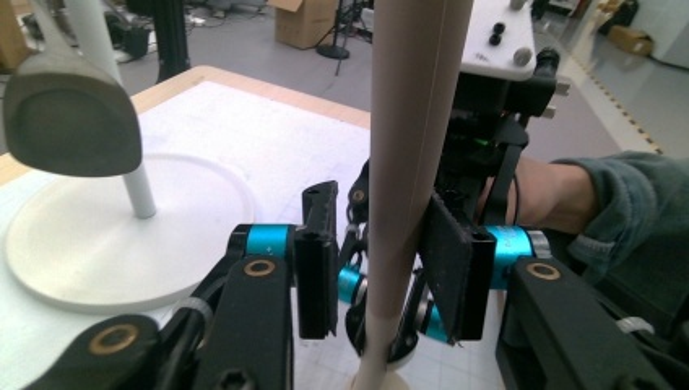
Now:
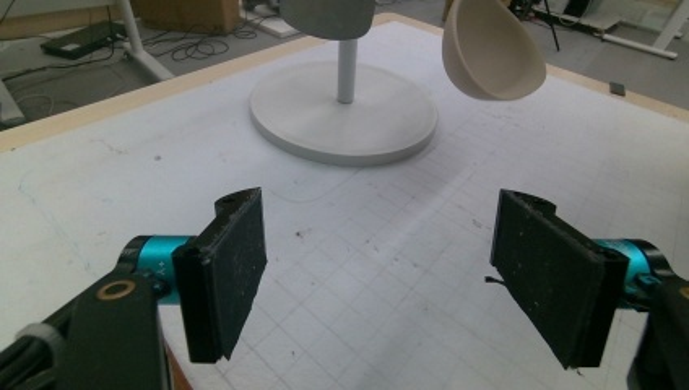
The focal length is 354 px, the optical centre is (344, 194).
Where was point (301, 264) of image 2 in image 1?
out of view
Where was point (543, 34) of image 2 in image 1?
[365, 50]
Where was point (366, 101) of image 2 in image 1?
[173, 208]
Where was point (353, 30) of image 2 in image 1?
[121, 164]
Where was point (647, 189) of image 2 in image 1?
hidden
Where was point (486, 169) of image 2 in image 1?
hidden
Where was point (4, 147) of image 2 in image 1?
out of view
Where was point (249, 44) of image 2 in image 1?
hidden
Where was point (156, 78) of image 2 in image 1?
out of view
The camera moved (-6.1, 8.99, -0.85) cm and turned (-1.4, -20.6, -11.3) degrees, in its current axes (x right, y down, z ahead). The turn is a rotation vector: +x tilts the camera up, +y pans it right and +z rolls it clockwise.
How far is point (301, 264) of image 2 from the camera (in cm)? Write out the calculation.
In image 1: out of view, so can't triangulate
Depth by eye ≈ 24.7 cm
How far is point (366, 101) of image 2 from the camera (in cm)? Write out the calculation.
In image 1: (173, 208)
Lens distortion: small
Without the rotation = (173, 208) rotated by (1.4, 20.6, 11.3) degrees = (312, 180)
Shift in y = 180 - 101 = 79 px
Pixels from centre = 180 - 194 = -14 px
Depth = (focal length · move down - pixels from centre · move ahead) / shift = (354 · 8.99 - (-14) · (-0.85)) / 79 = (3182.46 - 11.9) / 79 = 3170.56 / 79 = 40.1 cm
